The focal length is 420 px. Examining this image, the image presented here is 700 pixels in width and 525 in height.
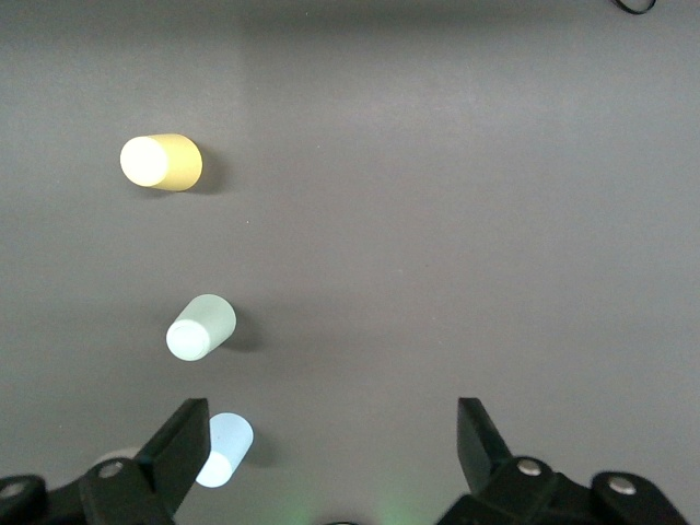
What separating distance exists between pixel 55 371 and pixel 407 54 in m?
0.684

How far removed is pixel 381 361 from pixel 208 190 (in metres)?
0.346

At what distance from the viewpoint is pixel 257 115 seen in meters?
0.553

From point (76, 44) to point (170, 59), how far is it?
12.1cm

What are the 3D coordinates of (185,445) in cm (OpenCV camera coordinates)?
(-5.2, 5.7, 13.1)

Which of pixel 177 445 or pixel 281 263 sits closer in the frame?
pixel 177 445

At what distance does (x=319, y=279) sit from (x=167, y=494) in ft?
1.583

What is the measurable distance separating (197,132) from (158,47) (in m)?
0.113

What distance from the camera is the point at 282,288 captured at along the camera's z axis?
23.85 inches

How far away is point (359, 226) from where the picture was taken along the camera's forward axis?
1.917ft

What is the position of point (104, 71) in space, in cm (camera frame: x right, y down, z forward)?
(-32.2, -24.9, 54.3)

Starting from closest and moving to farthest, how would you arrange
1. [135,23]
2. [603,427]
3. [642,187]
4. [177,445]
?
[177,445]
[135,23]
[642,187]
[603,427]

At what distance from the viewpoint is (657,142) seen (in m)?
0.555

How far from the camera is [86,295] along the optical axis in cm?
61.2

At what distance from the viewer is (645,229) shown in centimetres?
58.1

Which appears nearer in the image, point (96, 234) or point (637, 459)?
point (96, 234)

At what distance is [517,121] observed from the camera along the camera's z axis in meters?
0.551

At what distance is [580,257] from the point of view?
0.591 metres

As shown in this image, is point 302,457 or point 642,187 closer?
point 642,187

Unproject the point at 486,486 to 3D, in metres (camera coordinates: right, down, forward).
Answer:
(0.034, 0.057, 0.109)

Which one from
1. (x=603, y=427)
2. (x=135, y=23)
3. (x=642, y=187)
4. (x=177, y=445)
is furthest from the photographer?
(x=603, y=427)

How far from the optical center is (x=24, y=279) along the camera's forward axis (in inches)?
23.88

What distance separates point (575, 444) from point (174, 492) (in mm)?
702
